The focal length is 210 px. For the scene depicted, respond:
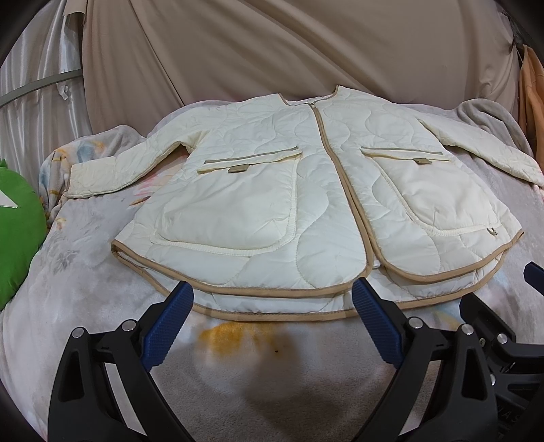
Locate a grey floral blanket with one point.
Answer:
(85, 272)

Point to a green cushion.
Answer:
[16,227]

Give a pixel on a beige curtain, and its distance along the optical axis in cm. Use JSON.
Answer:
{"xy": [272, 50], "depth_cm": 45.7}

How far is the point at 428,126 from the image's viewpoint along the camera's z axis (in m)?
0.308

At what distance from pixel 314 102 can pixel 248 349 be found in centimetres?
53.9

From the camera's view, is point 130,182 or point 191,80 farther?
point 191,80

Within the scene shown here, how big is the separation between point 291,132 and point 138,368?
0.401m

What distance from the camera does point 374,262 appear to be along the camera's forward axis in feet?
0.477

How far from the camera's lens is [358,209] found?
0.614 feet

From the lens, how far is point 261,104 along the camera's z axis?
1.633ft

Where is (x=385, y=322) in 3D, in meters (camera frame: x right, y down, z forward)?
(0.047, 0.042, 0.070)

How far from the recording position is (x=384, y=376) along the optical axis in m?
0.094

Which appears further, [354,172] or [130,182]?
[130,182]

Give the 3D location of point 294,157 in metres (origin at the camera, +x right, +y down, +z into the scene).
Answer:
(0.034, -0.091, 0.285)

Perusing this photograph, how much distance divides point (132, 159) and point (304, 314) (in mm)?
544

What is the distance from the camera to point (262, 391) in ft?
0.339

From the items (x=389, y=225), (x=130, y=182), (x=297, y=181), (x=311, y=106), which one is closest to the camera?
(x=389, y=225)

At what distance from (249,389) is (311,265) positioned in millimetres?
101

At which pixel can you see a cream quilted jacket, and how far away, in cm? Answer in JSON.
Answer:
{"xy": [305, 190], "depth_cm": 21.7}

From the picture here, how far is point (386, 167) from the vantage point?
0.237 meters

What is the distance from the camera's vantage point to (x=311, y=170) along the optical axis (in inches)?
9.83
